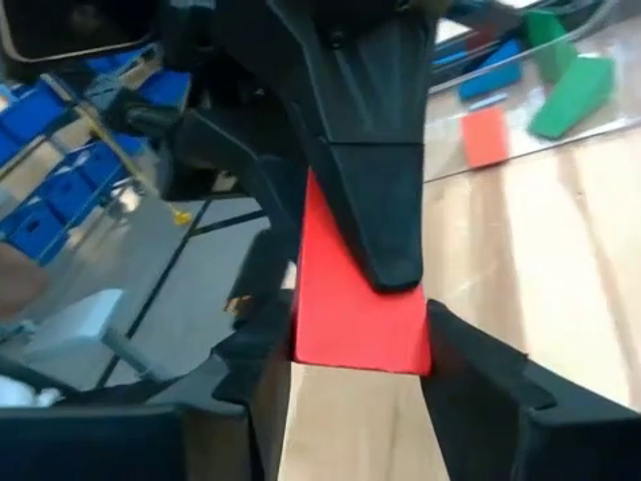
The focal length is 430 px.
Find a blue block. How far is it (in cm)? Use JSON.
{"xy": [497, 79], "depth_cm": 40.2}
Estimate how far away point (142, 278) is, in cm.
239.9
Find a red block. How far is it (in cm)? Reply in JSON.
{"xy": [361, 328], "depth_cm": 9.6}
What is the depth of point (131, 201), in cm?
342.4
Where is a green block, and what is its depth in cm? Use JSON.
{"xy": [580, 94], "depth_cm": 32.0}
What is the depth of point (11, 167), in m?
2.856
